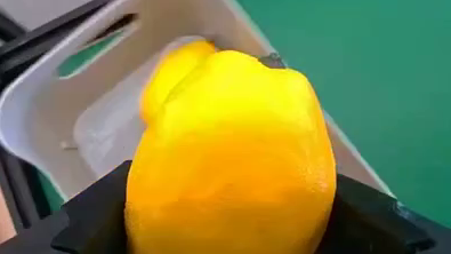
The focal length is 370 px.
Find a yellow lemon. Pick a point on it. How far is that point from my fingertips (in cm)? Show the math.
Where the fingertips would meet: pixel (215, 183), depth ≈ 11.0 cm
Yellow lemon: pixel (232, 176), depth ≈ 7.5 cm
Ahead = object depth - fingertip depth = 7.5 - 11.0 = -3.5 cm
Right of the fingertips ≈ 0.0 cm
Down from the fingertips ≈ -0.7 cm
Total distance = √(ahead² + right² + down²) = √((-3.5)² + 0.0² + (-0.7)²) = 3.6 cm
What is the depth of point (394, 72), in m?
0.25
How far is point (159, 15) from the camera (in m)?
0.22
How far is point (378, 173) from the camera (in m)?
0.24
